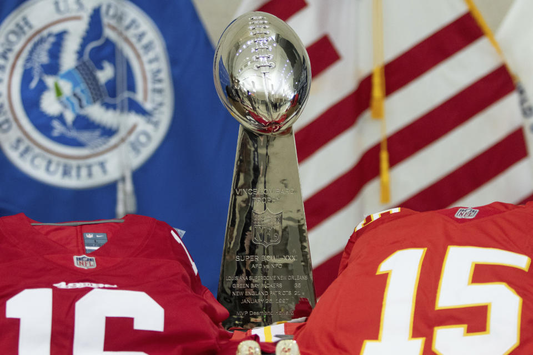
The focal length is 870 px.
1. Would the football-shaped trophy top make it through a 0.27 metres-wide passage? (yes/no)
yes
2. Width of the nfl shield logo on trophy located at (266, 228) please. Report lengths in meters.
about 0.05 metres
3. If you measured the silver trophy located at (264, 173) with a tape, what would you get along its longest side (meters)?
about 0.55 metres
